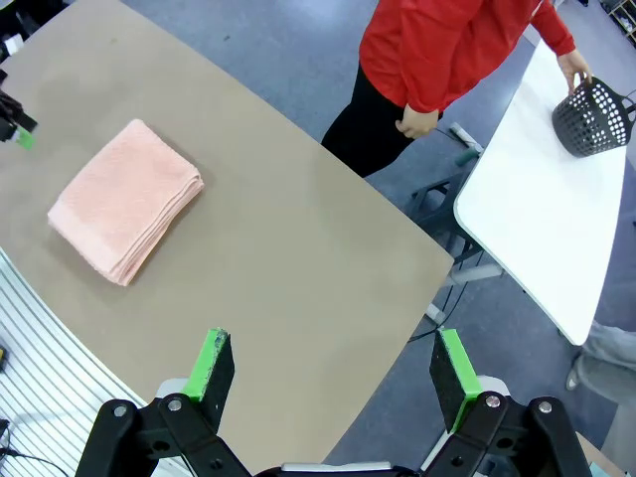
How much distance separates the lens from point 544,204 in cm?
87.3

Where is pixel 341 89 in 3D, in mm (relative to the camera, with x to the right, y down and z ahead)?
(120, -841, 1817)

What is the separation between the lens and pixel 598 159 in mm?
1018

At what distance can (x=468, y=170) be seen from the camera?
1.917 m

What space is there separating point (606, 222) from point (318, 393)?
43.55 inches

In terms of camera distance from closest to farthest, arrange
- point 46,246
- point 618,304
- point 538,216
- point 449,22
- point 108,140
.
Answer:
point 449,22 → point 46,246 → point 108,140 → point 538,216 → point 618,304

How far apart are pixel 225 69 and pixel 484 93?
1669 millimetres

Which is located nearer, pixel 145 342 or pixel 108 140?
pixel 145 342

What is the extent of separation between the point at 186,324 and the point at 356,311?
31.5 centimetres

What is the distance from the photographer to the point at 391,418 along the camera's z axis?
154.0 cm

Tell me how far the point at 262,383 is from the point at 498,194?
27.85 inches

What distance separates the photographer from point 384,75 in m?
0.724

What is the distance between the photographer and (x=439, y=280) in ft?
2.409

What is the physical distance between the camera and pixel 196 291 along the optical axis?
2.002ft

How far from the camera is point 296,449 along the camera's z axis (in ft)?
1.947

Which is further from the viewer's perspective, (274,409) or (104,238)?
(274,409)

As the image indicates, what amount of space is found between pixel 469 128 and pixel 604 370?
5.551 ft

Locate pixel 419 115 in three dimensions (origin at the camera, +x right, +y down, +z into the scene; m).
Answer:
(0.209, -0.269, 0.693)

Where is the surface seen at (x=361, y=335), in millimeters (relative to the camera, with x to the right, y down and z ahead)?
(80, 171, 667)

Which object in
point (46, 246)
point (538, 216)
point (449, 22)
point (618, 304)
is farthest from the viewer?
point (618, 304)

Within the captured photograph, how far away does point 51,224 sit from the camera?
1.682 feet

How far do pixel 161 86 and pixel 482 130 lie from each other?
1969 mm
